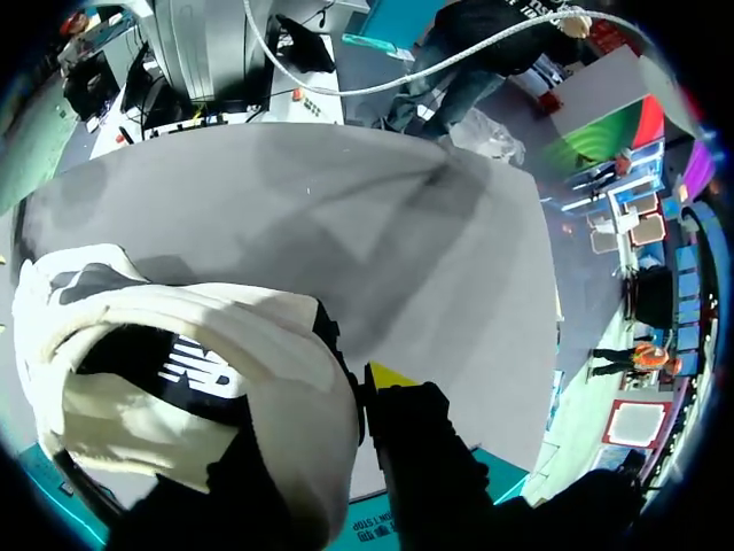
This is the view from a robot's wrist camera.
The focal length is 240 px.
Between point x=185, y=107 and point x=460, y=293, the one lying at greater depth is point x=185, y=107.
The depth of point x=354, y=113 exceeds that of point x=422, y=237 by 845 millimetres.
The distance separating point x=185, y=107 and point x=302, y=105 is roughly 356 millimetres.
